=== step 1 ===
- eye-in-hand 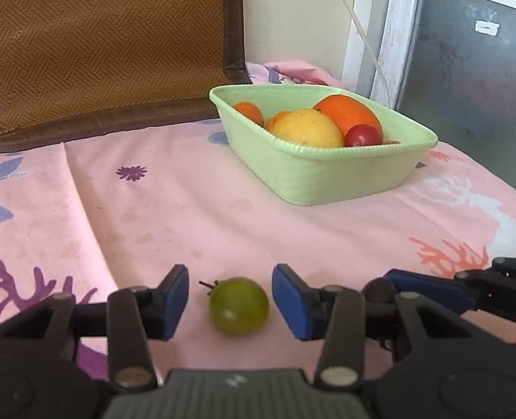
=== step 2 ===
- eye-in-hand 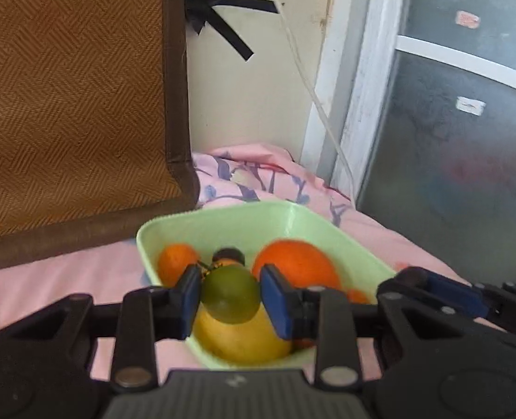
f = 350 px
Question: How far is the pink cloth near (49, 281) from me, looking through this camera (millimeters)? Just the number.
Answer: 259

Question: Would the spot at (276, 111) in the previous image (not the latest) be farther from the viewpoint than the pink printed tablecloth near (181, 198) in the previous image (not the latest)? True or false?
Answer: true

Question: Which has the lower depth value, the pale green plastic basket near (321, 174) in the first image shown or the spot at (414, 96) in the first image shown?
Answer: pale green plastic basket near (321, 174) in the first image shown

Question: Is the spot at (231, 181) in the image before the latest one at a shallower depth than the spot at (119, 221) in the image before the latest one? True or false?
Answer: false

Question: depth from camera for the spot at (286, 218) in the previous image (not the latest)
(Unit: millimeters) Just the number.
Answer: 237

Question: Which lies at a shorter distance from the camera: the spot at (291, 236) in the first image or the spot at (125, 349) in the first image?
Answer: spot at (125, 349) in the first image

